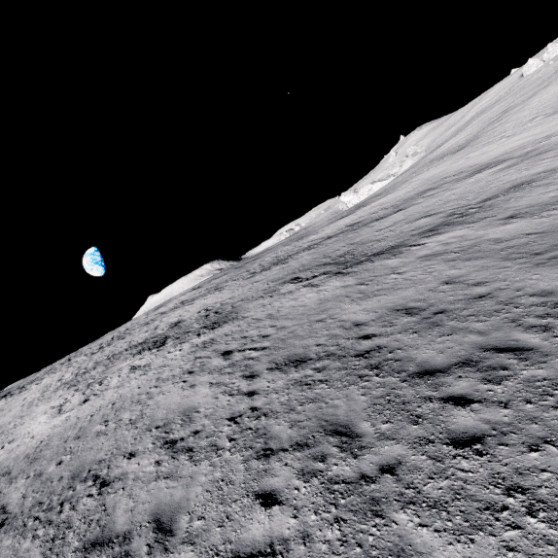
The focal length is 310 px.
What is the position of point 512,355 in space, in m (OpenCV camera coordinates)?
(4.98, 1.65, 6.68)

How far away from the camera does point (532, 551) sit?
11.6ft

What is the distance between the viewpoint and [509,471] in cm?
446

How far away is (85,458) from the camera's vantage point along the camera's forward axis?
10749mm

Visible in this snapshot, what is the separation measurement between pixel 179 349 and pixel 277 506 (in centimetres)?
1521

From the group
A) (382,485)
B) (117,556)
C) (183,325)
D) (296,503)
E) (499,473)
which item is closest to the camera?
(499,473)

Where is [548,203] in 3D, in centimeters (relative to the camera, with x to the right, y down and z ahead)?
(1294, -357, 1535)

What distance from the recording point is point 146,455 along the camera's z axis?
8976 millimetres

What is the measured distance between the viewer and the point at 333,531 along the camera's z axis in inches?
182

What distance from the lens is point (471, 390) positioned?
20.4ft

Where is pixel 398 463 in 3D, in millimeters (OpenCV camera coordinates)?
(2050, 3194, 5299)

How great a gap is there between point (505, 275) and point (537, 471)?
7.57 metres

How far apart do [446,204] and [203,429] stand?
2421cm

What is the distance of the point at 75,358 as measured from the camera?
50775 mm

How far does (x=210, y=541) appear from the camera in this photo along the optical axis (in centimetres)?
534

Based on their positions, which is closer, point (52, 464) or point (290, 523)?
point (290, 523)

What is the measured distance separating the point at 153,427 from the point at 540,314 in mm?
11904

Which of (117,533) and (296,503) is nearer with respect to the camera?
(296,503)

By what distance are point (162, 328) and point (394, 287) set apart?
2596cm

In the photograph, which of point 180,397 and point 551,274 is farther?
point 180,397

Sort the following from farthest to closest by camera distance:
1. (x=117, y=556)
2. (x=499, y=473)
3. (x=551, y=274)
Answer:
(x=551, y=274)
(x=117, y=556)
(x=499, y=473)

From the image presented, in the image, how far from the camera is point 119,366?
24472 millimetres

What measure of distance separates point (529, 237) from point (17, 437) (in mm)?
29873
